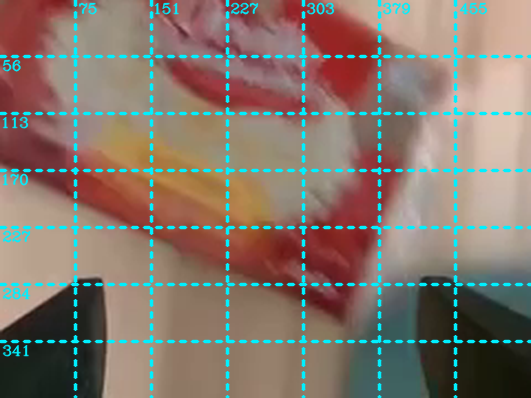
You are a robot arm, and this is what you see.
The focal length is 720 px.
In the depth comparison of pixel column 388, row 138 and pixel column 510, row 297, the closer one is pixel column 510, row 297.
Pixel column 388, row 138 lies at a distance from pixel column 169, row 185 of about 3.4 inches.
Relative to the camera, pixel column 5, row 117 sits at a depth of 8.9 inches.
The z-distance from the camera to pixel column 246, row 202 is 10.0 inches.
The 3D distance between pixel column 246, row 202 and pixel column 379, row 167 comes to 2.1 inches.
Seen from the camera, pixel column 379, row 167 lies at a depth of 10.7 inches.
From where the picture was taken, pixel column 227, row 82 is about 9.8 inches away.
